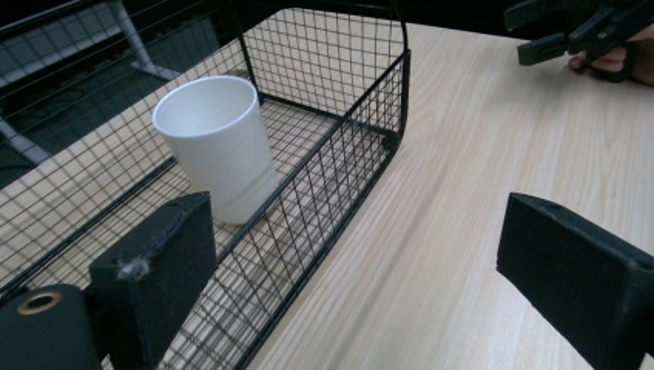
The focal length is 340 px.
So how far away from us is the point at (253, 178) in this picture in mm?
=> 251 mm.
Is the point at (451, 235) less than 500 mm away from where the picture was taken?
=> Yes.
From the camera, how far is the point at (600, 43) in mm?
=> 311 mm.
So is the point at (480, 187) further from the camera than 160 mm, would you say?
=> Yes.
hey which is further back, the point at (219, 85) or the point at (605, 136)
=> The point at (605, 136).
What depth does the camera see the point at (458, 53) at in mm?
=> 470 mm.
